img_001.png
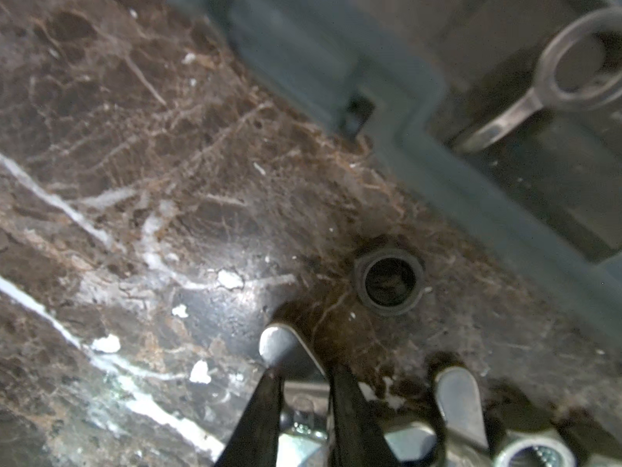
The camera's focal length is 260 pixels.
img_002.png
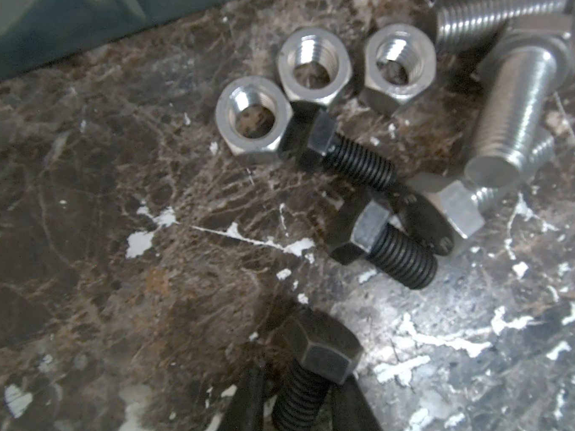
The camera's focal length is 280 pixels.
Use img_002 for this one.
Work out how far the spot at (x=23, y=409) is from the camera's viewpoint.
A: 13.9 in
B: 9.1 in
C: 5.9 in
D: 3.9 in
D: 3.9 in
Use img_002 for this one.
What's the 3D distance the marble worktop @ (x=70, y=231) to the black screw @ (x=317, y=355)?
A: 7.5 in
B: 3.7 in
B: 3.7 in
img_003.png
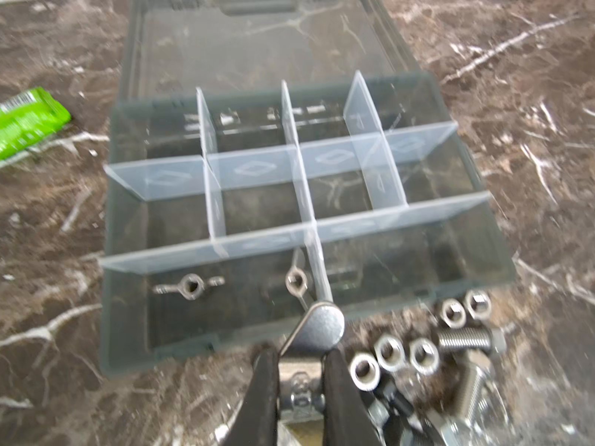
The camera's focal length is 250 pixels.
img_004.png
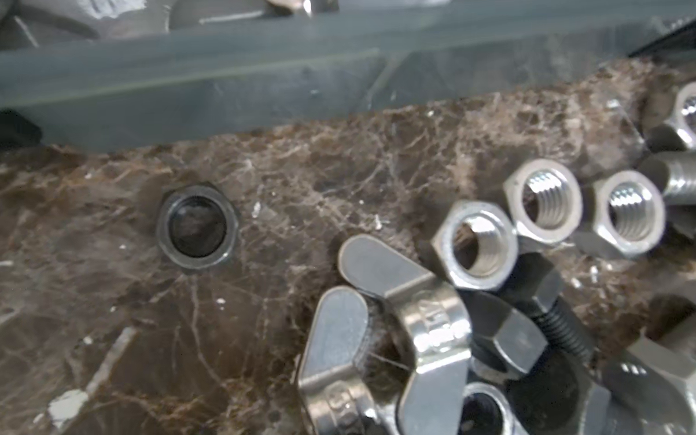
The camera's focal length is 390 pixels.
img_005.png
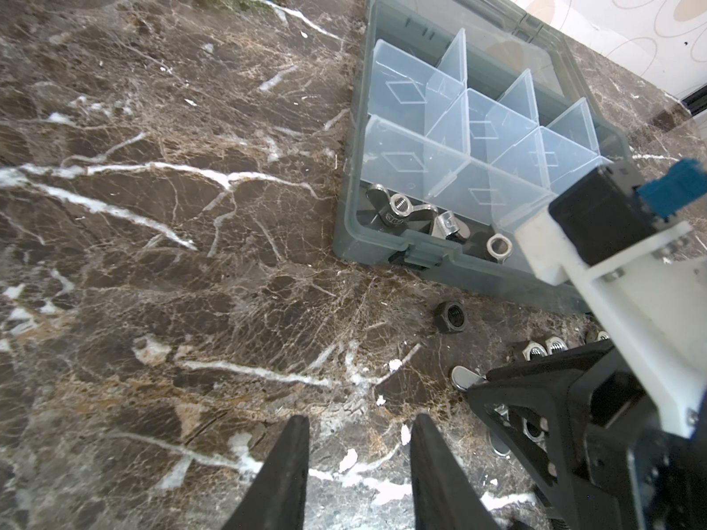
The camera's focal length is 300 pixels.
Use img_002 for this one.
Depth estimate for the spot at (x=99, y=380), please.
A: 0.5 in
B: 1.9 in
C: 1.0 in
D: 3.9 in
D: 3.9 in
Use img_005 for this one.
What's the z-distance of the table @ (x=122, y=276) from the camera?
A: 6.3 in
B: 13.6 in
A: 6.3 in
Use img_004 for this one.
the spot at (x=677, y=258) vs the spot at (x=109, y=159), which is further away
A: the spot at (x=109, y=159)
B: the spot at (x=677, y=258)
B: the spot at (x=677, y=258)
